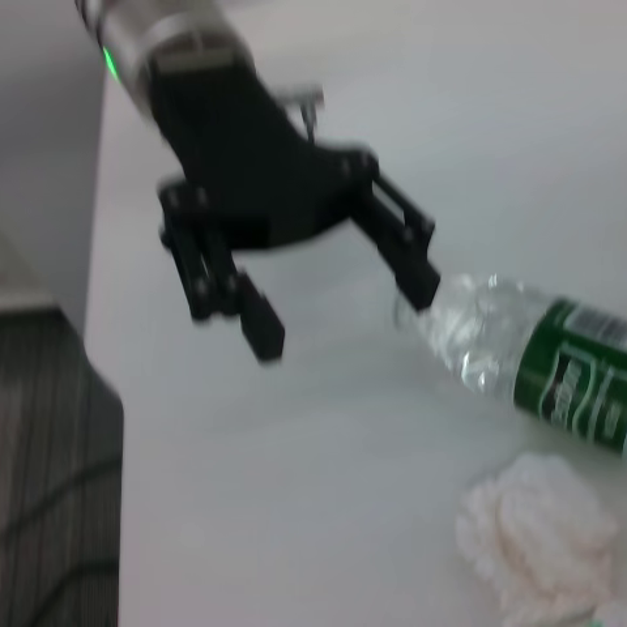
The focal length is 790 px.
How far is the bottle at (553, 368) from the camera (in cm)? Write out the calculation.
Actual span ≈ 5.3 cm
Opposite edges: (533, 412), (583, 306)
Apparent span = √((583 - 533)² + (412 - 306)²) = 117 px
Distance from the camera = focal length × actual span / apparent span = 790 × 5.3 / 117 = 35.8 cm
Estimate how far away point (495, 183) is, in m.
0.512
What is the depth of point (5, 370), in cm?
146.7
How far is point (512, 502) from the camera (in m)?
0.353
